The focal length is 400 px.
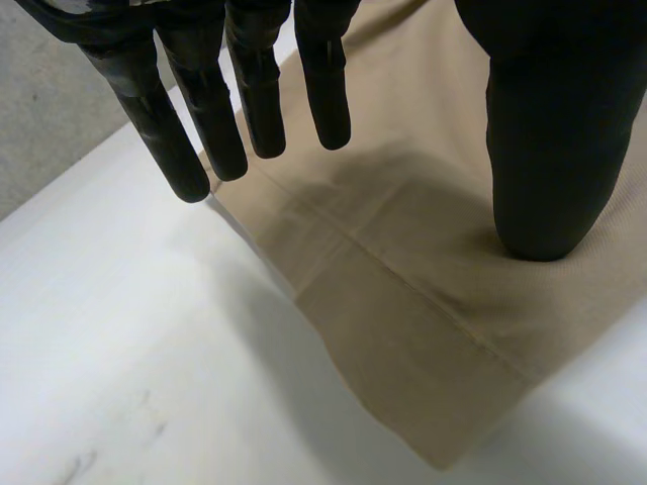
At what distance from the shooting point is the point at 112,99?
628 mm

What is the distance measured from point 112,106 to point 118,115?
0.051ft

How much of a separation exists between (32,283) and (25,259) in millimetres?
62

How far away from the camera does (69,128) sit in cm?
61.0

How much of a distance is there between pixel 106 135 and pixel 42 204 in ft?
0.48

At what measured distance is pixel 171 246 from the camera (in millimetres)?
396

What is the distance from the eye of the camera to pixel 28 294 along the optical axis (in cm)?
43.9

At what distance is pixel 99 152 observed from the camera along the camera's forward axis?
616 mm

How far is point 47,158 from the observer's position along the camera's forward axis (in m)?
0.61

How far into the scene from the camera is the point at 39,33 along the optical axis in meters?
0.55

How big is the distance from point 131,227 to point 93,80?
32.1cm

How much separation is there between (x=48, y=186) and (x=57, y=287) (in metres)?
0.27

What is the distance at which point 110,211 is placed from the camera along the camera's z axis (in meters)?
0.48

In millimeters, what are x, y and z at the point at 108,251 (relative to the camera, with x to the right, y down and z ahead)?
(-235, 6, 430)

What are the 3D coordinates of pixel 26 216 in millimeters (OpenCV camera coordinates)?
(-433, -42, 572)

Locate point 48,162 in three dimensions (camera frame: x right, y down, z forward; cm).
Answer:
(-42.9, -13.0, 61.0)

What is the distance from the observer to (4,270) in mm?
495
